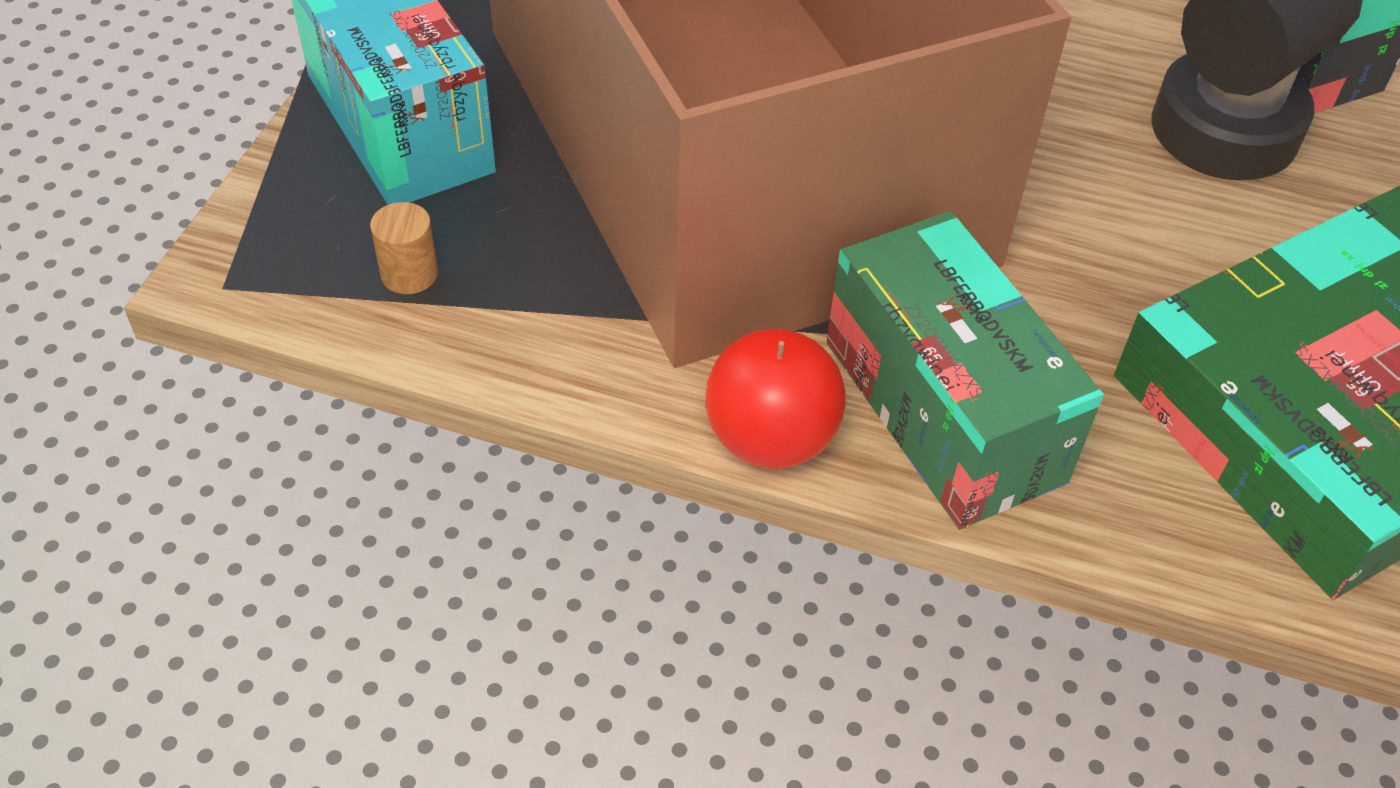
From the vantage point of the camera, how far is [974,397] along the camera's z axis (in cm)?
67.7

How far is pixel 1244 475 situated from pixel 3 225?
1735 millimetres

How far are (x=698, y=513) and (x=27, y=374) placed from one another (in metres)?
0.839

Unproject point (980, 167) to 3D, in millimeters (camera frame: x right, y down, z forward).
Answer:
(143, -115, 756)

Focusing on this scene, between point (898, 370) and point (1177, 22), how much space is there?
1.335 ft

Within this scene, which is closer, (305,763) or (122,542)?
(305,763)

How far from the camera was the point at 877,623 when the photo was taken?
1.626 m

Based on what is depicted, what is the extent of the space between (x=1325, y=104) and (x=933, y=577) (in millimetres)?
850

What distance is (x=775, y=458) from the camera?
708 mm

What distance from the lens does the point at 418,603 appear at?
1.624 metres

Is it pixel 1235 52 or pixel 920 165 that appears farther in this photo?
pixel 1235 52

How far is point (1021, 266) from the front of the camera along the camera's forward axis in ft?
2.729

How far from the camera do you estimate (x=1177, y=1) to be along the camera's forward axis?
38.89 inches

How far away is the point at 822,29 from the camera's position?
949mm

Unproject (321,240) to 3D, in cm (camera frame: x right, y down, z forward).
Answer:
(-21.1, -8.6, 82.8)

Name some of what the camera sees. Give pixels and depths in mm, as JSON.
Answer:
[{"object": "box", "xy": [959, 368], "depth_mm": 688}]

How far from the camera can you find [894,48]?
2.834 feet
